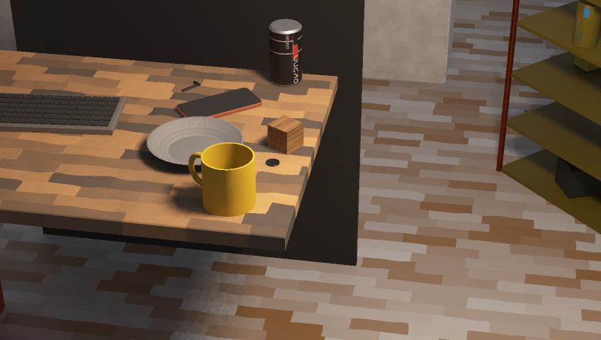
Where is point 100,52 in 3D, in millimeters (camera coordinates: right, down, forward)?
(-487, -286, 2837)

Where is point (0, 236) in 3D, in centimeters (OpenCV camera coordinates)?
(-81.4, 18.0, 315.6)

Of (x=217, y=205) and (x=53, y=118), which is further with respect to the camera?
(x=53, y=118)

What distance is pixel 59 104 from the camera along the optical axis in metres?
2.250

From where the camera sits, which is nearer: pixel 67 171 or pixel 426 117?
pixel 67 171

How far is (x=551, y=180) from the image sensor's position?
11.063ft

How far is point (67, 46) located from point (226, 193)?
3.546 feet

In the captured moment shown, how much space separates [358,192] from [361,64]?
0.359 metres

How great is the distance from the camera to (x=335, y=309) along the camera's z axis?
288.1 cm

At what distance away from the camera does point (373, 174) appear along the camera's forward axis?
11.226 feet

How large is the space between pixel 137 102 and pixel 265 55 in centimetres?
54.6

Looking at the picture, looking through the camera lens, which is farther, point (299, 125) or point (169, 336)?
point (169, 336)

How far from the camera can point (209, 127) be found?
2176 millimetres

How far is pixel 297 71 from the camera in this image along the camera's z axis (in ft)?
7.660

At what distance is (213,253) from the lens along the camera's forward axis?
308.4cm

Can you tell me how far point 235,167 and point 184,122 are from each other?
0.753ft

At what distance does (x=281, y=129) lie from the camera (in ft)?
6.900
